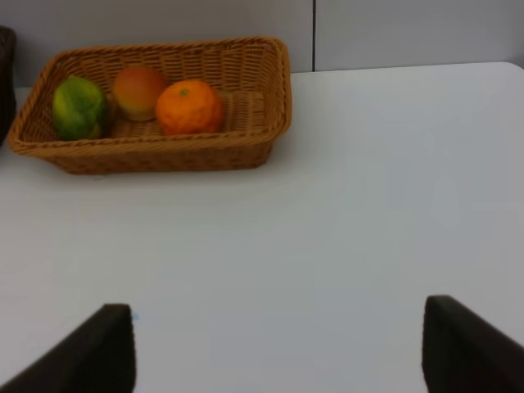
distance from camera to the tan basket (cm)	50
true length of the tan basket (cm)	30
